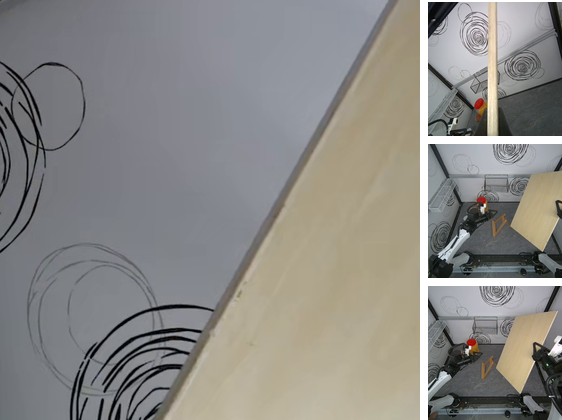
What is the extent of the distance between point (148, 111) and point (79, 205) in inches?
6.12

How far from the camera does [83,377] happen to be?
0.77 m

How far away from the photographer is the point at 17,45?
0.79 m

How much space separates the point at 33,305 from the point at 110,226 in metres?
0.16

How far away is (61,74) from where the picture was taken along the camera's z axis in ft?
2.57

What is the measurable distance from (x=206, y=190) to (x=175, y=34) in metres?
0.20

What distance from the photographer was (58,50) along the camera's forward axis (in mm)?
786

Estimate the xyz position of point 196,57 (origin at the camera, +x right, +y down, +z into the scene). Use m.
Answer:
(-0.024, -0.191, 0.782)

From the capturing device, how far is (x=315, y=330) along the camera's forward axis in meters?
0.24

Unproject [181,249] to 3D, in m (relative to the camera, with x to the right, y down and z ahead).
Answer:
(-0.042, 0.050, 0.772)

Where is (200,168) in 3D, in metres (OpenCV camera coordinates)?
(-0.019, -0.051, 0.776)

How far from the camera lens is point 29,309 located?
772 mm

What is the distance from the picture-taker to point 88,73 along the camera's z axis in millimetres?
783

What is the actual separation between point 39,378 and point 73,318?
10.0cm

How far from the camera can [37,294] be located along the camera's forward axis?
772mm

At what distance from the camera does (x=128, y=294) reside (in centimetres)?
77.1
